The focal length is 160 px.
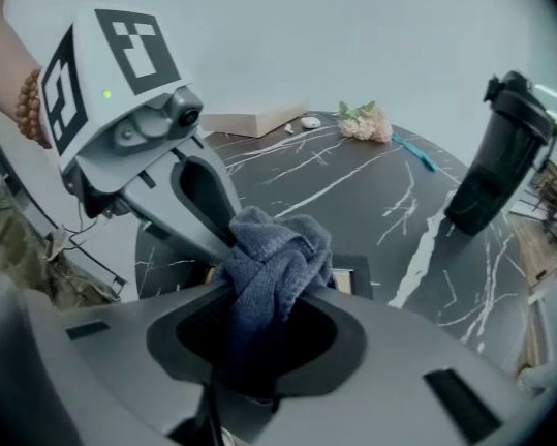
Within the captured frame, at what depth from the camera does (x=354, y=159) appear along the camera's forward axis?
0.264 m

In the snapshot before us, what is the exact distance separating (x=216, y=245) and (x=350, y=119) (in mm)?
394

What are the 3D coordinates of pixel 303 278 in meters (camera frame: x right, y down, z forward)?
(0.015, 0.032, 0.089)

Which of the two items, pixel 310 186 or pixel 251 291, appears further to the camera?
pixel 310 186

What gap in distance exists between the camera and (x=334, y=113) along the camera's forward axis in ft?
1.669

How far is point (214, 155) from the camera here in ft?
0.431

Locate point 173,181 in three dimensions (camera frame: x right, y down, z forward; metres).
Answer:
(-0.071, -0.027, 0.089)

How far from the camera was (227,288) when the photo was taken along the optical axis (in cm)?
9.1

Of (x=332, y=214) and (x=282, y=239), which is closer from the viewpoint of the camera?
(x=282, y=239)

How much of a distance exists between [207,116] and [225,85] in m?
0.584

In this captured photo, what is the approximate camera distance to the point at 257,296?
0.085 m

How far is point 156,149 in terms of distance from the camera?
77mm

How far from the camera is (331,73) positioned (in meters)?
0.583

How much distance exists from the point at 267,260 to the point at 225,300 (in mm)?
35

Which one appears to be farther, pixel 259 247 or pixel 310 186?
pixel 310 186

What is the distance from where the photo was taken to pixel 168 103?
68 mm

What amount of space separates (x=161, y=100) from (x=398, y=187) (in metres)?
0.301

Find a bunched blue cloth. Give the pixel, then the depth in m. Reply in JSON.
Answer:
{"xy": [276, 244], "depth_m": 0.101}
